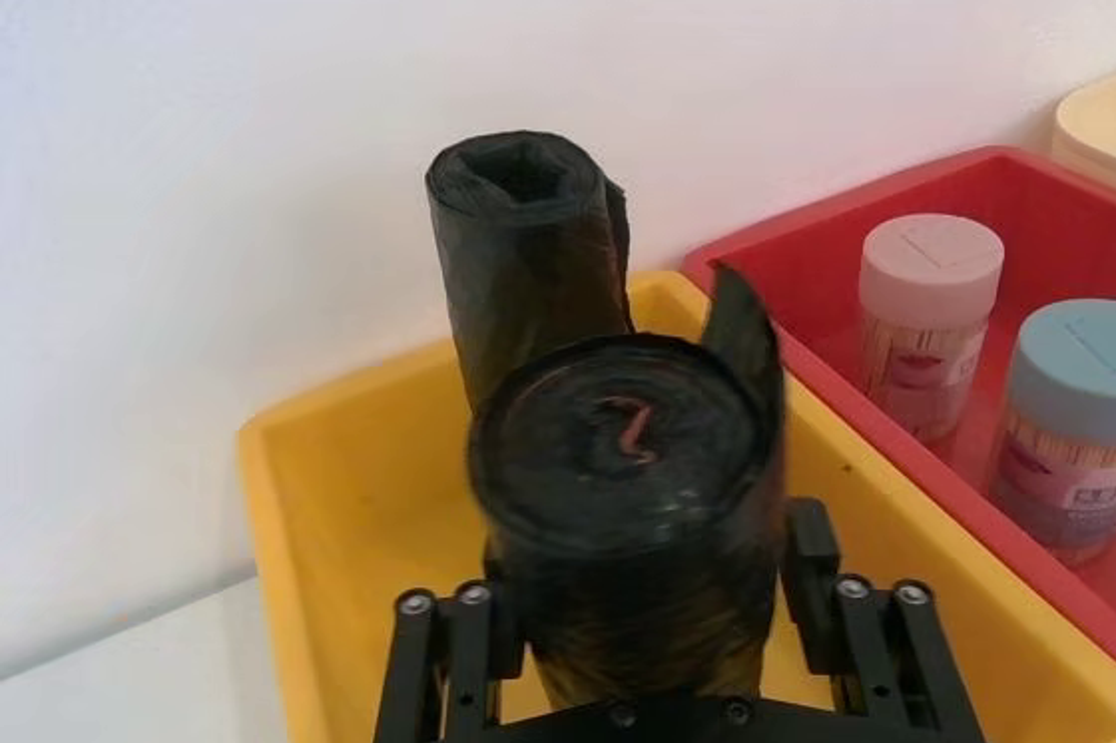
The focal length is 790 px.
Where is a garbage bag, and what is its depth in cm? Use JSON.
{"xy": [628, 493], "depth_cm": 10.2}
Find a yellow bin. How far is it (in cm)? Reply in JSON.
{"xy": [341, 502], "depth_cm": 28.2}
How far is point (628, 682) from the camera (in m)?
0.12
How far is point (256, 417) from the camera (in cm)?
27.3
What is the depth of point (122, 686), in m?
0.28
